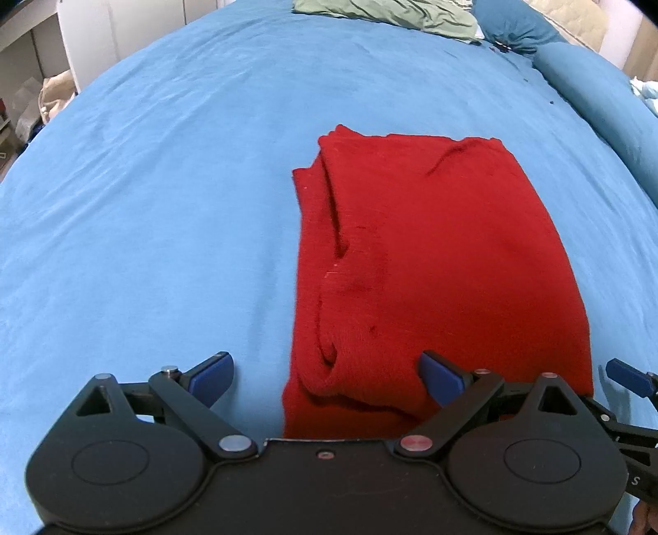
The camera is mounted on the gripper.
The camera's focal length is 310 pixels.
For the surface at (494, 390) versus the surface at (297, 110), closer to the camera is the surface at (494, 390).
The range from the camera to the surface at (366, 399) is 14 cm.
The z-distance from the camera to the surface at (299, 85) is 35 cm.
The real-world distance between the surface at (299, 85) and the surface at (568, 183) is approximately 40 cm.
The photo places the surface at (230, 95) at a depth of 33 cm.
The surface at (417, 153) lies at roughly 23 cm from the camera.
